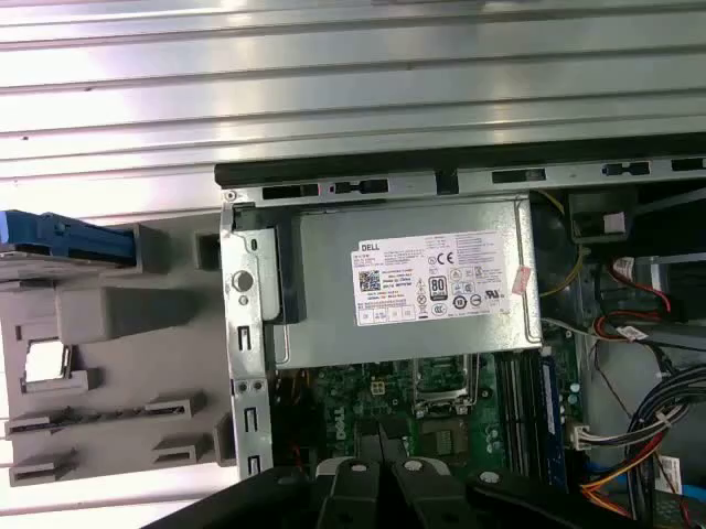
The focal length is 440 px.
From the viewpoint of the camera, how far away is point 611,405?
1.234 feet

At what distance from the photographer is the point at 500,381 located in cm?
35.9

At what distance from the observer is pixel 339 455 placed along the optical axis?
1.152ft

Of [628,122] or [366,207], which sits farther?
[628,122]

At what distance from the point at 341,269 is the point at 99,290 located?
12.9 cm

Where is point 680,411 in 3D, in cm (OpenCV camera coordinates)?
(23.4, 10.1, 30.7)

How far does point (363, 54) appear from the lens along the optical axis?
15.29 inches

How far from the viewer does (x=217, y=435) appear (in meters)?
0.329

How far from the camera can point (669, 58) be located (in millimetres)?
396

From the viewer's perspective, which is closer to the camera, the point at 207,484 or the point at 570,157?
the point at 570,157

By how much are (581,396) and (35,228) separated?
0.407 metres

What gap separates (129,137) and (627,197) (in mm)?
380

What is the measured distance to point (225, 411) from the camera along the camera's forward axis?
36.6 centimetres

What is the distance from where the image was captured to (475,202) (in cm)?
22.2

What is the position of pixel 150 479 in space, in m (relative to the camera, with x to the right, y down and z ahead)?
(-0.170, 0.179, 0.368)

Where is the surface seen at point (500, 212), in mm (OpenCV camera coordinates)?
(76, -29, 223)

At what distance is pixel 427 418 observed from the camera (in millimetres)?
356

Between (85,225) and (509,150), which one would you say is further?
(85,225)

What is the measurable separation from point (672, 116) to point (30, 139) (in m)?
0.575

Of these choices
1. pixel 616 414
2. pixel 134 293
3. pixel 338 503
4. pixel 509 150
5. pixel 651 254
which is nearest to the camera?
pixel 338 503

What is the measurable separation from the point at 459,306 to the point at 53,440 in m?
0.354

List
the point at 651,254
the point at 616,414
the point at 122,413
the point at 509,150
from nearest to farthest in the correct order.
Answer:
the point at 509,150 < the point at 651,254 < the point at 122,413 < the point at 616,414

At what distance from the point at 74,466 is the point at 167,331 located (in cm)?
13.4
